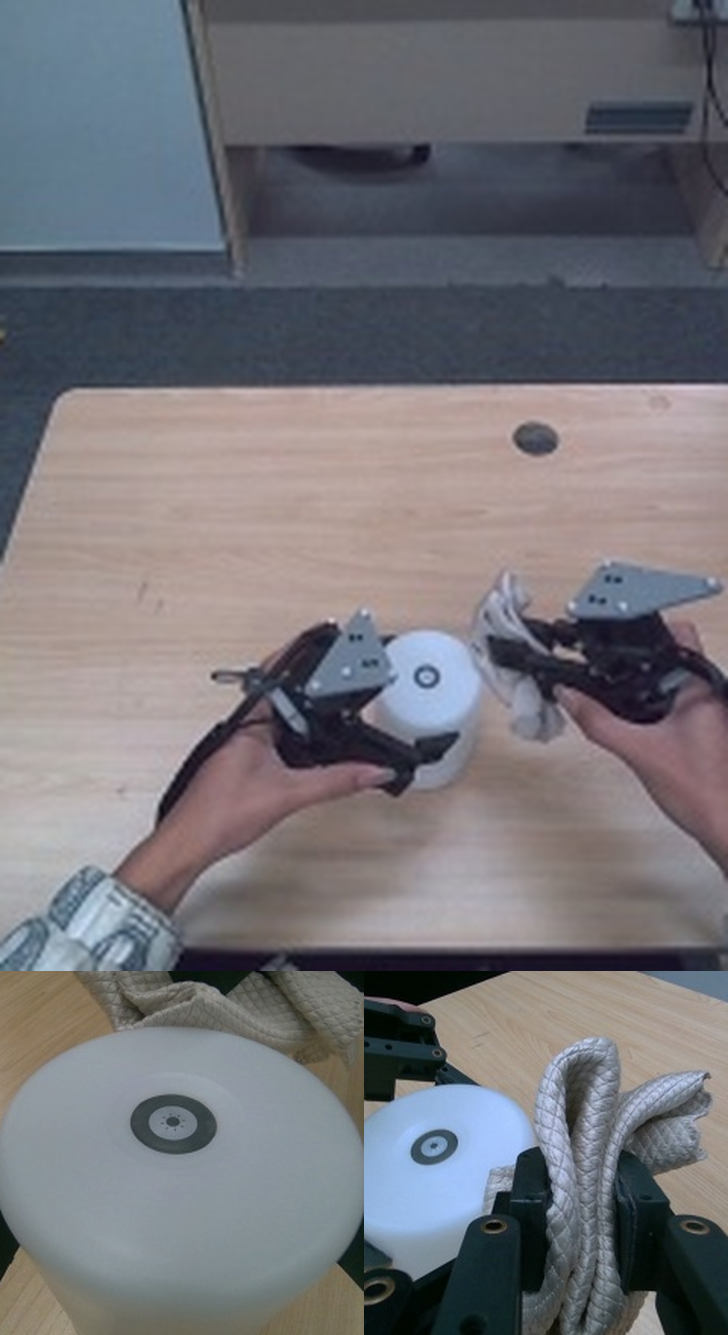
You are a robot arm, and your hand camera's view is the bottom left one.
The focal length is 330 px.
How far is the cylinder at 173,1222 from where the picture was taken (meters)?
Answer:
0.052 m
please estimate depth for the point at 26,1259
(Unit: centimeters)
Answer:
16.7 cm
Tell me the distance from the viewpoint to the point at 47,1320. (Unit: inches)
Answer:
5.9 in
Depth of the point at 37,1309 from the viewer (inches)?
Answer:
6.0 in
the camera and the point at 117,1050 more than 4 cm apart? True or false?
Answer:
true
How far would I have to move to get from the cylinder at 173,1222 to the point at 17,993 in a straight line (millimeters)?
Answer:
410 mm
